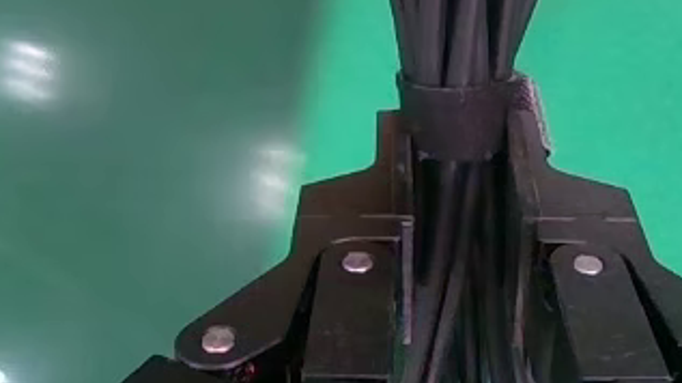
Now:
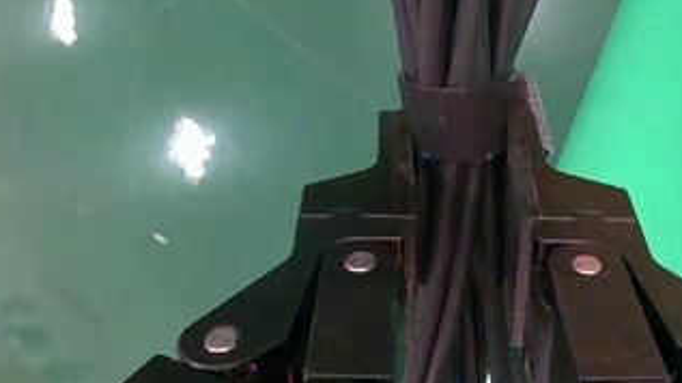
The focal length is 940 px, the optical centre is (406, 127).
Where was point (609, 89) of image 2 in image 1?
hidden
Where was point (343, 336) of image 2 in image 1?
on the gripper
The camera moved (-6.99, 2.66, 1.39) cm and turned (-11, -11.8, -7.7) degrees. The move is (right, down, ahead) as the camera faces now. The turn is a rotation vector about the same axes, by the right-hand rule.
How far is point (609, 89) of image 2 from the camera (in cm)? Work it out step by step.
In image 1: hidden, so can't triangulate
Depth by eye ≈ 43.0 cm
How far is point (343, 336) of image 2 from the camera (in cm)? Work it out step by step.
In image 1: it moves with the camera, so can't triangulate
Depth by eye ≈ 10.7 cm
